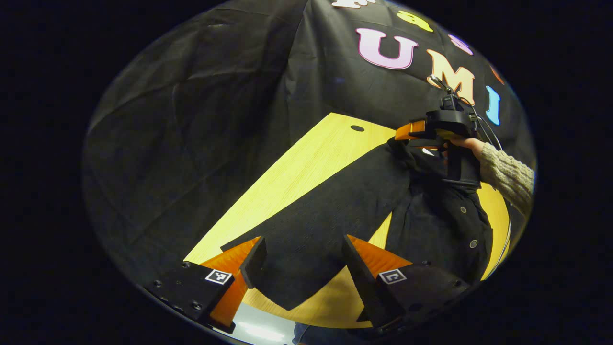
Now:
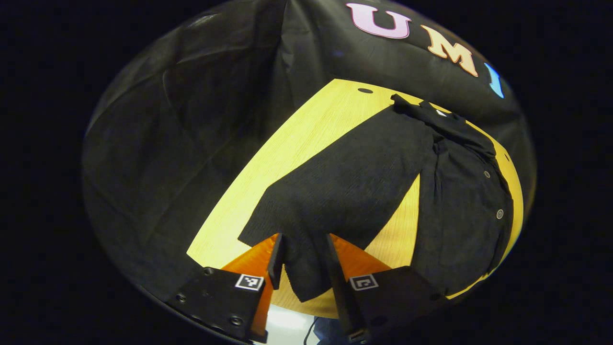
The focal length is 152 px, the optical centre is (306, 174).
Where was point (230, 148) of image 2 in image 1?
[225, 170]
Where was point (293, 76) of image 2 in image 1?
[292, 105]
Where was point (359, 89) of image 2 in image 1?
[352, 126]
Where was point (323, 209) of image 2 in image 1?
[304, 241]
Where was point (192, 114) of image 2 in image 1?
[195, 133]
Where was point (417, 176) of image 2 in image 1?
[389, 216]
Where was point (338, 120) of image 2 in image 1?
[327, 160]
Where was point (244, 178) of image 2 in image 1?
[239, 207]
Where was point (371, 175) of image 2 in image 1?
[348, 214]
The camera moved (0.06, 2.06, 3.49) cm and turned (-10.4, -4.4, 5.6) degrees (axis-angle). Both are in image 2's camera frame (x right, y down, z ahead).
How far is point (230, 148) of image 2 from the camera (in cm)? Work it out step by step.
In image 1: (225, 170)
Lens distortion: too large to triangulate
Depth ~ 45.4 cm
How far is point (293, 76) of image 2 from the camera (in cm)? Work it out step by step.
In image 1: (292, 105)
Lens distortion: too large to triangulate
Depth ~ 63.0 cm
